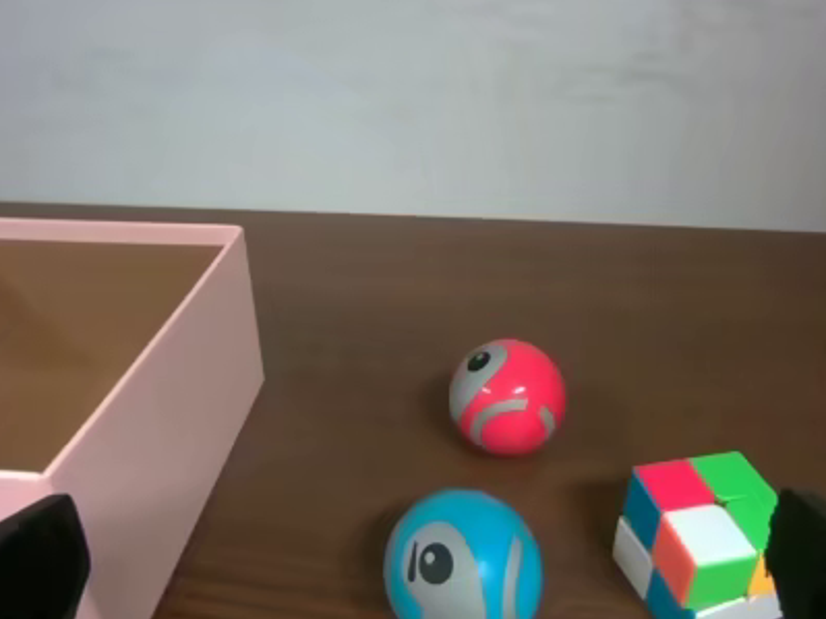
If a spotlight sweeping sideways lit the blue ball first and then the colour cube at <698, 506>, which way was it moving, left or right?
Right
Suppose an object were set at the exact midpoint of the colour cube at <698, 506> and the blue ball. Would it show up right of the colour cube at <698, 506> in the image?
No
